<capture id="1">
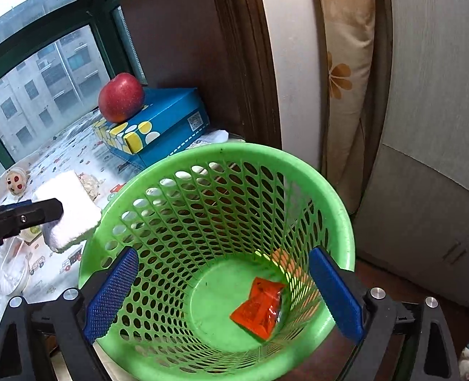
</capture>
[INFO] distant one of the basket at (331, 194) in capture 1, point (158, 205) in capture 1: point (158, 205) in capture 1
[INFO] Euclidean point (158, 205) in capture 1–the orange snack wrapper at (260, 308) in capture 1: 23.8cm
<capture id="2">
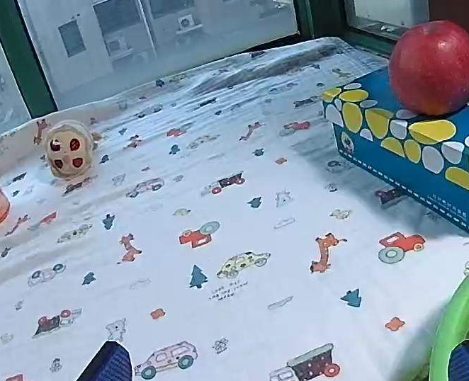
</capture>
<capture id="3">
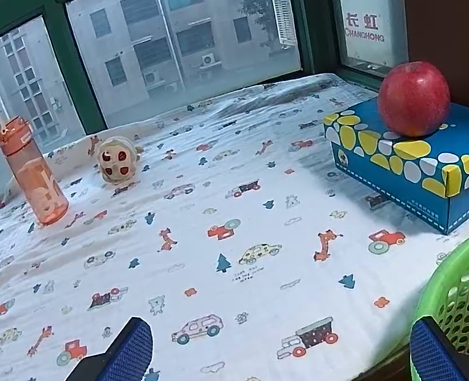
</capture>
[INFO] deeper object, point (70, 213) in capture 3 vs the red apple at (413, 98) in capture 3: point (70, 213) in capture 3
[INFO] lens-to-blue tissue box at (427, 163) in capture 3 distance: 31.3cm
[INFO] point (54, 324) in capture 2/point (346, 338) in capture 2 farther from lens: point (54, 324) in capture 2
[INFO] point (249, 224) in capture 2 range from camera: 45.3cm
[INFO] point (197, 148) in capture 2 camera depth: 63.4cm
